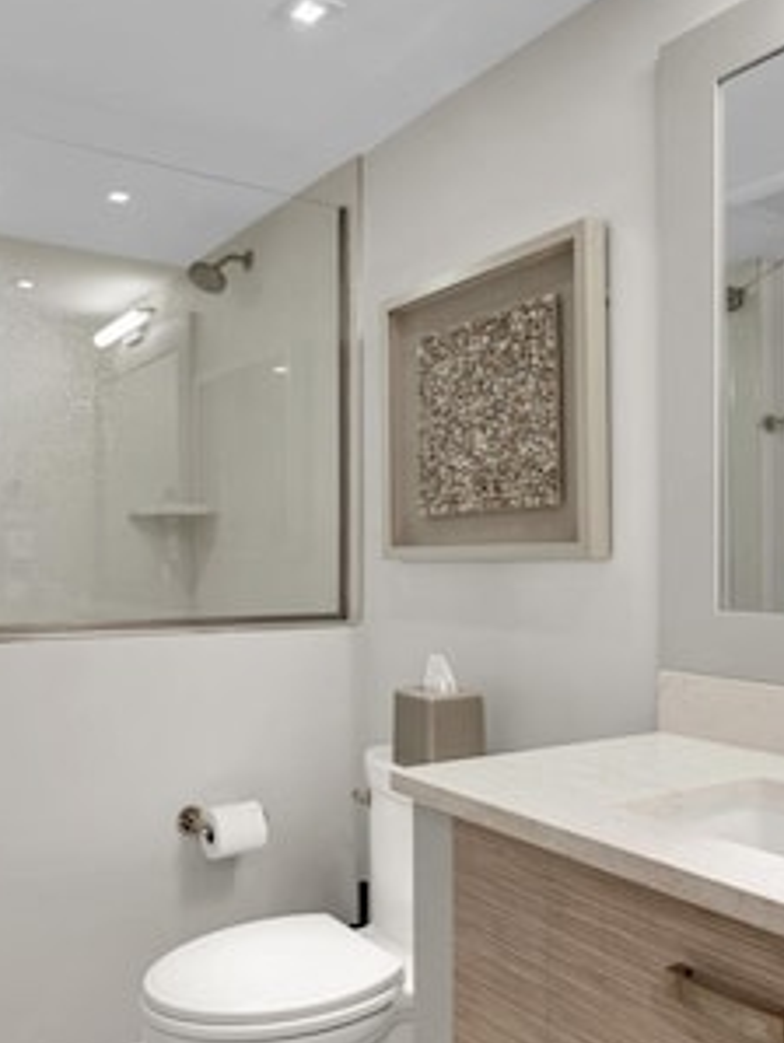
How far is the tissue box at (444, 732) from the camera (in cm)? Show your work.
Endpoints: (392, 727), (485, 727)
True size ≈ 19.3 cm
Apparent size = 485 − 392 = 93 px
Focal length ≈ 910 px
Depth = focal length × true size / apparent size = 910 × 19.3 / 93 = 188.8 cm
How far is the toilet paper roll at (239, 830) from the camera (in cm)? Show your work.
Endpoints: (201, 834), (268, 834)
True size ≈ 15.4 cm
Apparent size = 268 − 201 = 67 px
Depth = focal length × true size / apparent size = 910 × 15.4 / 67 = 209.2 cm
